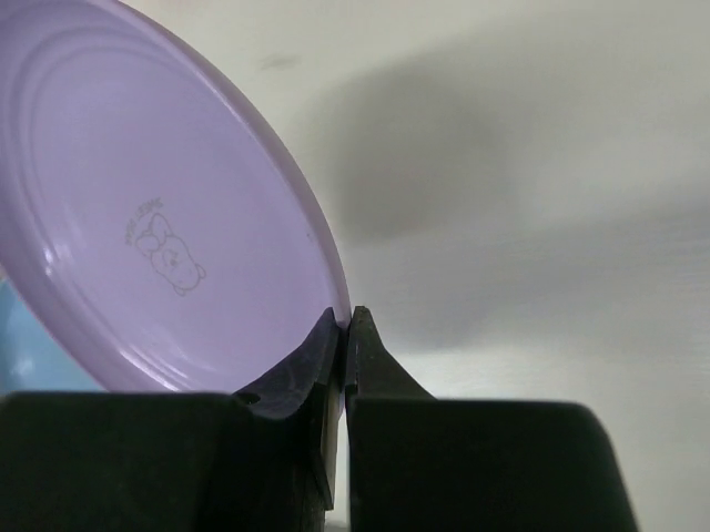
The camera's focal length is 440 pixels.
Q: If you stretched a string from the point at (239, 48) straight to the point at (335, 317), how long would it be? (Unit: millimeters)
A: 294 mm.
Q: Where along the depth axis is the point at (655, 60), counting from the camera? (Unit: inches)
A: 9.2 in.
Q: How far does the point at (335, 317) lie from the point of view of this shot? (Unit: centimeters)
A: 13.1 cm.
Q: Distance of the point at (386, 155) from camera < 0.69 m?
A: Yes.
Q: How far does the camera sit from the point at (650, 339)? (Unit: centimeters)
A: 25.6 cm.
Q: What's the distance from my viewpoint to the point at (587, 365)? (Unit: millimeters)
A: 273 mm.
